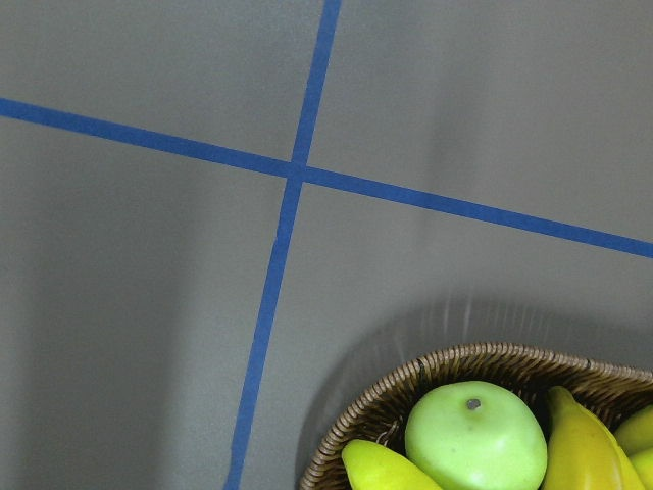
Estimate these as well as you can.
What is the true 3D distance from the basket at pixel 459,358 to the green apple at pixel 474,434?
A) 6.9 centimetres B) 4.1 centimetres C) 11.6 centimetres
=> B)
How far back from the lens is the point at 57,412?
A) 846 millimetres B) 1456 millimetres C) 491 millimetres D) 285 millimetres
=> D)
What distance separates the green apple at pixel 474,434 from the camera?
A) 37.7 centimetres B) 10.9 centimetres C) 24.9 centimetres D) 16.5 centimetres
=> C)
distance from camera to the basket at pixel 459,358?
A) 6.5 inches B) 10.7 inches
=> B)
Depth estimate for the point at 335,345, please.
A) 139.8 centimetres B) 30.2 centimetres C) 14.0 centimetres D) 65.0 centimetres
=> B)
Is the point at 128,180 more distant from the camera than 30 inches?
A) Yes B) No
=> B)
